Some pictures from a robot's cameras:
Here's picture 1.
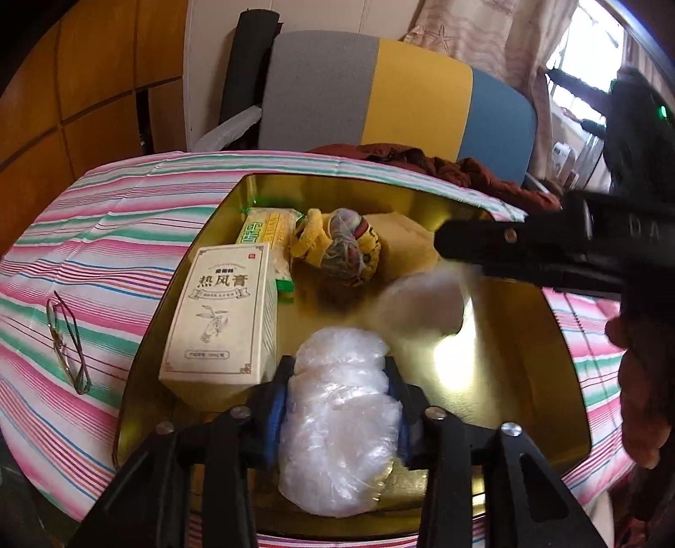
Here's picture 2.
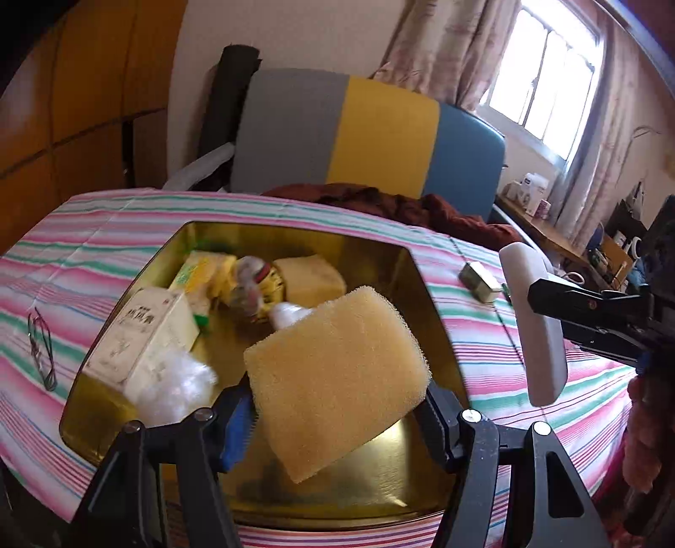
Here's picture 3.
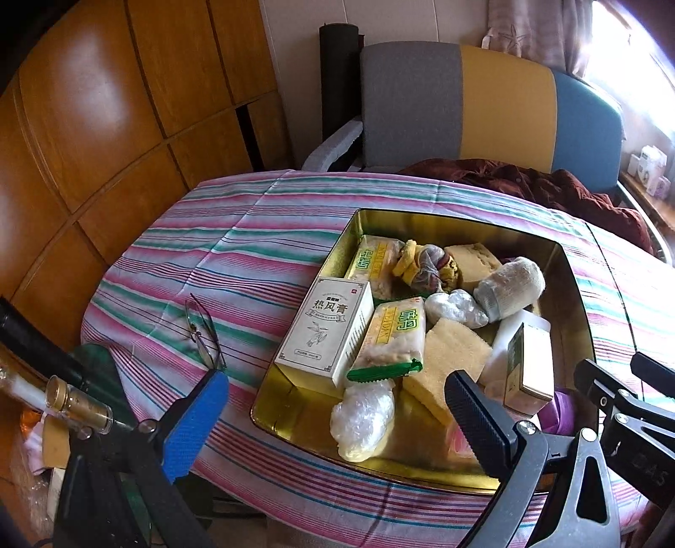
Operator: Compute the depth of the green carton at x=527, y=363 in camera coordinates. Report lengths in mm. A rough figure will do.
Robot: That's 138 mm.
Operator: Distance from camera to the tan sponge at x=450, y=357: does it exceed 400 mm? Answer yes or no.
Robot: no
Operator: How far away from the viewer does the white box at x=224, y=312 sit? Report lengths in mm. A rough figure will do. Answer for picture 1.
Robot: About 119 mm from the camera.
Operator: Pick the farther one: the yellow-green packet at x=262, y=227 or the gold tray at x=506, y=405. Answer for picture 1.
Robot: Looks like the yellow-green packet.
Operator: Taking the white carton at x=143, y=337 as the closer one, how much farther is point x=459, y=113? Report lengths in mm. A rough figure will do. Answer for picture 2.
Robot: Around 655 mm deeper.
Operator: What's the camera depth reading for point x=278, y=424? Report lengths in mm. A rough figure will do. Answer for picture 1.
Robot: Roughly 76 mm.
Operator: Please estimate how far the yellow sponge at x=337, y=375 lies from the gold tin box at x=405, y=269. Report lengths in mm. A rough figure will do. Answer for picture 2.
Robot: Roughly 232 mm in a straight line.
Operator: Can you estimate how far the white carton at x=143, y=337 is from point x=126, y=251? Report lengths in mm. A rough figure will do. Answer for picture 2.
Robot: roughly 232 mm
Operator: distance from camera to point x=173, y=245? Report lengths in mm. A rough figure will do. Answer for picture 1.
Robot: Close to 222 mm.
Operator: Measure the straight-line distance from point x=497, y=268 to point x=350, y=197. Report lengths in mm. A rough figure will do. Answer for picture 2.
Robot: ~422 mm
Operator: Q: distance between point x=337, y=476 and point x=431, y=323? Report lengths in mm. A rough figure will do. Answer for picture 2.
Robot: Just about 152 mm.
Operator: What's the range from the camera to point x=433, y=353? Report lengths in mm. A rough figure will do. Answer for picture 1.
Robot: 182 mm, roughly.
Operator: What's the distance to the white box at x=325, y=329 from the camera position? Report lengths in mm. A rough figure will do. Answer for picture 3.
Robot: Roughly 200 mm.
